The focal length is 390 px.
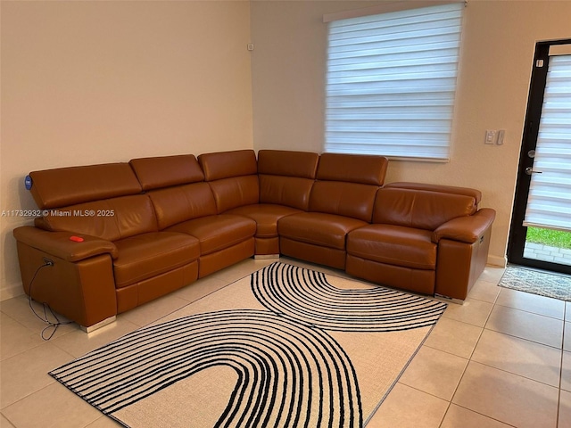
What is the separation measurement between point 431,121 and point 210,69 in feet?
8.11

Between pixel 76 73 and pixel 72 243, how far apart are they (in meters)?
1.58

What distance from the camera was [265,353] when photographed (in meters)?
2.36

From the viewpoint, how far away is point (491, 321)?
2.74 meters

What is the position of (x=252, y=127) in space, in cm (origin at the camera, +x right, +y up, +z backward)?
(-44, 114, -511)

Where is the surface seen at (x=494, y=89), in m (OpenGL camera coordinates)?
(1.86, 1.11, -3.47)

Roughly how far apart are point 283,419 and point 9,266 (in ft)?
8.36

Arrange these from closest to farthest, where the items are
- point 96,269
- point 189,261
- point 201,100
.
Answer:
1. point 96,269
2. point 189,261
3. point 201,100

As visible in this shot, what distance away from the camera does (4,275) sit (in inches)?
120

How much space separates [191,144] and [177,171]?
0.65 metres

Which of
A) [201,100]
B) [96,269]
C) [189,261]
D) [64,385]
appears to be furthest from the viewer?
[201,100]

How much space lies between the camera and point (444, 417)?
1.87 m

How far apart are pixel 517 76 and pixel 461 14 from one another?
749mm

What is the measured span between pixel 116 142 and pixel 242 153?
4.62 feet

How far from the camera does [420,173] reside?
397 centimetres

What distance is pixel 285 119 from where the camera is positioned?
478cm

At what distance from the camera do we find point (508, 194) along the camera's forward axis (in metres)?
3.56

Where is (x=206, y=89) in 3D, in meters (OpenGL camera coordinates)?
(-0.89, 1.41, -4.41)

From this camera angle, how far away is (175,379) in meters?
2.14

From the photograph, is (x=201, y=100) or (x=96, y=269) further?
(x=201, y=100)

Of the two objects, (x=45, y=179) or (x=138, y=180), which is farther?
(x=138, y=180)

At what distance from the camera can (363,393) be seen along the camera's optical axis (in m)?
2.03

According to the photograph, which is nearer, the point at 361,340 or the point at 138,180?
the point at 361,340
